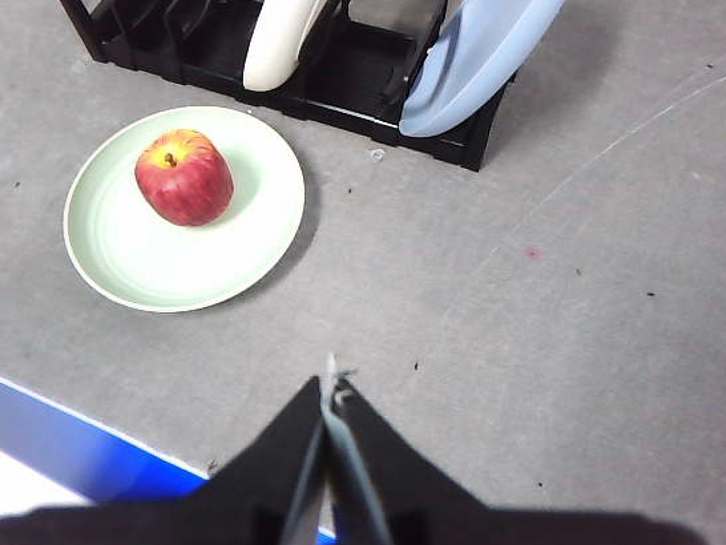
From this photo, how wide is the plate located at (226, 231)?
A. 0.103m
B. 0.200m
B

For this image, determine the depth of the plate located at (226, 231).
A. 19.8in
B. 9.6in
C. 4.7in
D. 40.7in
A

